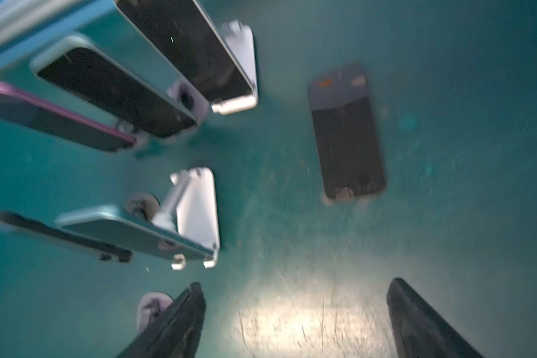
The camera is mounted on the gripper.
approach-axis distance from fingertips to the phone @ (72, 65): 17 cm.
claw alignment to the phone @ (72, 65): 20 cm to the left, 7 cm up.
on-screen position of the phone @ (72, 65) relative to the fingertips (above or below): Above.
